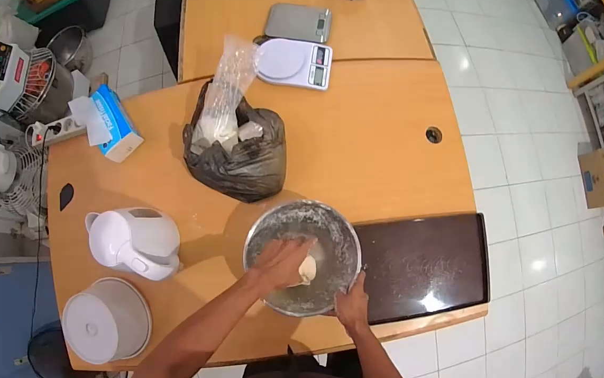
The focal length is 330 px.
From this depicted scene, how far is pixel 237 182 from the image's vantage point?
2.267 ft

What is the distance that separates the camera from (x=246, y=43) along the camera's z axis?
28.13 inches

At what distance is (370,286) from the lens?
0.727 meters

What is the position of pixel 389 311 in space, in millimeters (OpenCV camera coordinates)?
(207, 287, 713)

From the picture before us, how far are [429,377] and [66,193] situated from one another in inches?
67.07

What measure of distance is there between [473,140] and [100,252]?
5.720ft

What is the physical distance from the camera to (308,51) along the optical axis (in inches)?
31.55

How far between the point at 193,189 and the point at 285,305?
0.347 m

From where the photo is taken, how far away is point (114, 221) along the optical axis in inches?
21.12

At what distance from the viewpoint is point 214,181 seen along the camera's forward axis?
687 millimetres

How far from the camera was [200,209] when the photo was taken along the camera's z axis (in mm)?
753

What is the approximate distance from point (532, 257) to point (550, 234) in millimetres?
215

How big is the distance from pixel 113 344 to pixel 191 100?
635mm

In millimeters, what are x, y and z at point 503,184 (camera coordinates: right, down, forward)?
(1099, -57, 1537)

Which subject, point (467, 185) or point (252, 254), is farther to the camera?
point (467, 185)

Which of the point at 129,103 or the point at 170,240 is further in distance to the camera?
the point at 129,103

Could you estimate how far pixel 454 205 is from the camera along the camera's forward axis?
0.779 metres

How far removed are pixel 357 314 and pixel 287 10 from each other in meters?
0.817

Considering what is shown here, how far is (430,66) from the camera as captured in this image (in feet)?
2.704

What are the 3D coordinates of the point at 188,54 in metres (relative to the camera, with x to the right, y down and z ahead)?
(-0.325, -0.393, 0.840)
